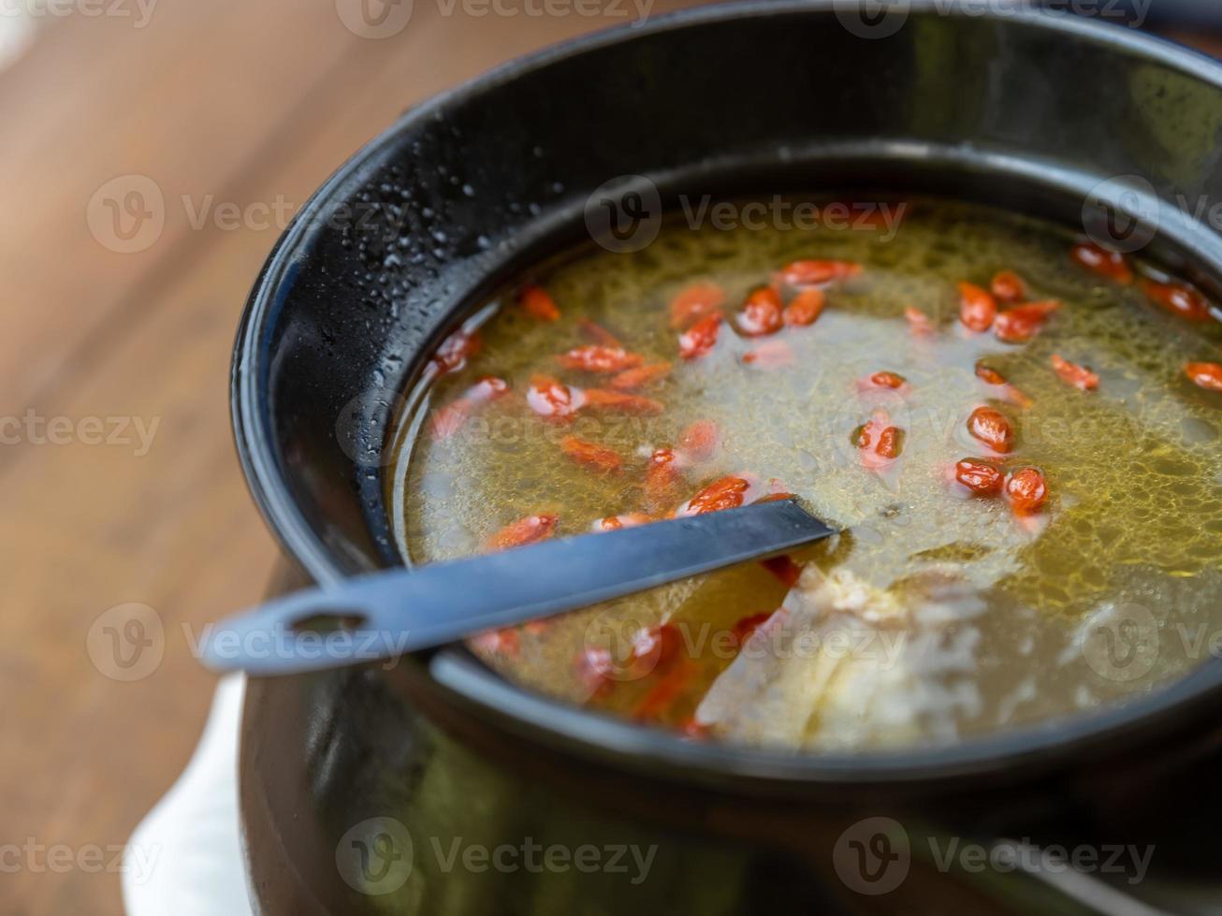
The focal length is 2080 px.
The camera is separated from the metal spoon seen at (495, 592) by 14.2 in.
